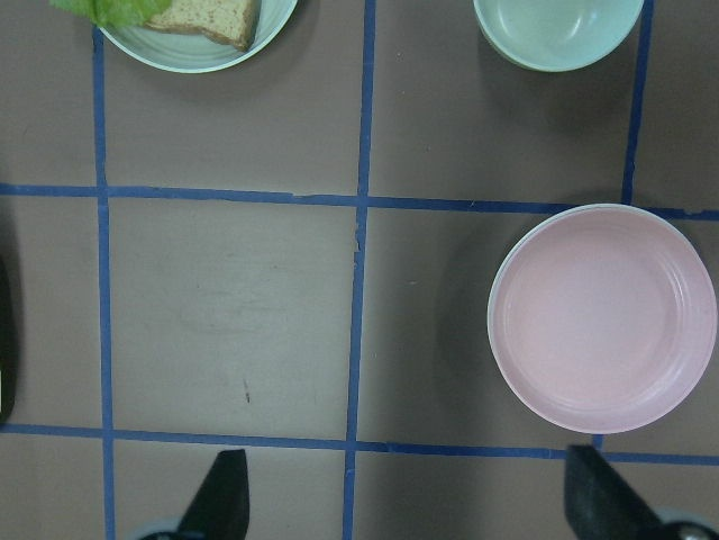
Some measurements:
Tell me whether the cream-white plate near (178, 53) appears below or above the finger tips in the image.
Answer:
above
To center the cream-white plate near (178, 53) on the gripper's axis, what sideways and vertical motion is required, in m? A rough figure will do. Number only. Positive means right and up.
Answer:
(-0.18, 0.21)
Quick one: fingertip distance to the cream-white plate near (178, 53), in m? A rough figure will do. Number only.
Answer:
0.43
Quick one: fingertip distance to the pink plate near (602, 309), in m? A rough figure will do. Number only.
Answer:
0.39
